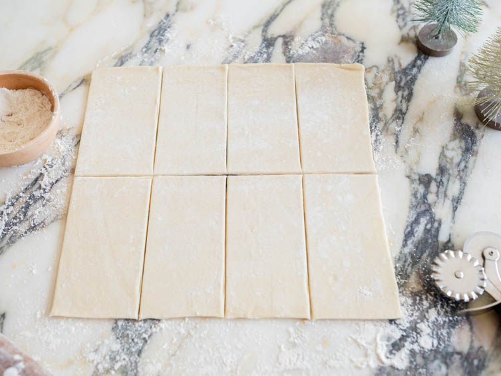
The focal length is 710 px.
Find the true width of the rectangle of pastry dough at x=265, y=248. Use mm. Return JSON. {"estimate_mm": 58}
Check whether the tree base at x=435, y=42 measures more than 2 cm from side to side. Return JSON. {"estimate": true}
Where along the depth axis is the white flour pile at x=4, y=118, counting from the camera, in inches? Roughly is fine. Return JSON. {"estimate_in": 23}
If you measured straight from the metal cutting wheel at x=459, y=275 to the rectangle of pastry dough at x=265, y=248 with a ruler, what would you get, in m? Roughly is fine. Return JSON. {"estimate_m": 0.14}
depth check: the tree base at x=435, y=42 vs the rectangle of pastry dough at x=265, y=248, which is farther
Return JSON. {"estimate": "tree base"}
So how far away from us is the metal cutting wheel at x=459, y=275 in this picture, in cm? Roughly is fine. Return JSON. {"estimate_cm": 51}
